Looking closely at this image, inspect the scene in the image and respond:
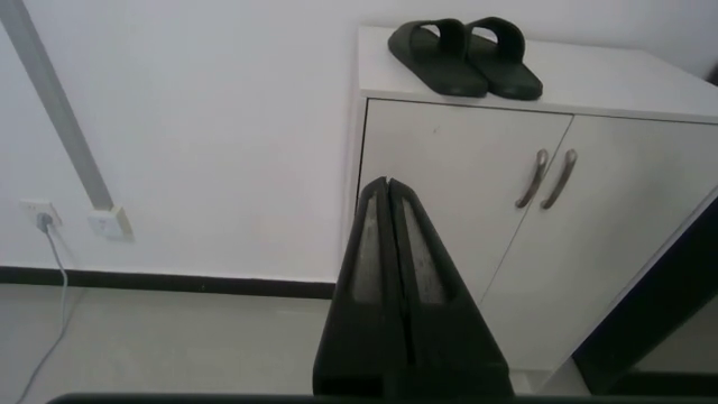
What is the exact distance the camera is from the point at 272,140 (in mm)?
657

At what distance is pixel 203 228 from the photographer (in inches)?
30.79

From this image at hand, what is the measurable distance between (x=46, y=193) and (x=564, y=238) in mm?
930

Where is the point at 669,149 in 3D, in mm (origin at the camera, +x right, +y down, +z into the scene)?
(354, -63, 410)

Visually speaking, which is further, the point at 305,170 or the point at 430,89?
the point at 305,170

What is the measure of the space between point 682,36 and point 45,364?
1.345 metres

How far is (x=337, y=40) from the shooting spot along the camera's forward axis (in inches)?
22.06

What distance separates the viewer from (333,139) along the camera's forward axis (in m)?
0.659

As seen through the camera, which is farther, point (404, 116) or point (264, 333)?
point (264, 333)

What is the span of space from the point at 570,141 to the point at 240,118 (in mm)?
503

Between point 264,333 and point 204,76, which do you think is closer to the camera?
point 204,76

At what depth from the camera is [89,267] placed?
0.848 meters

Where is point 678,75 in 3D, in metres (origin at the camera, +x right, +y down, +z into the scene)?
(0.432, -0.175, 0.487)

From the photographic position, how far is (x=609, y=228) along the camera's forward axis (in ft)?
1.574

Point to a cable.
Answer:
(42, 216)

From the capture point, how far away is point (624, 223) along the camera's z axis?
475 mm

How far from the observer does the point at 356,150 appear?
1.258 ft

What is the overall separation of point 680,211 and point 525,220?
0.660 ft
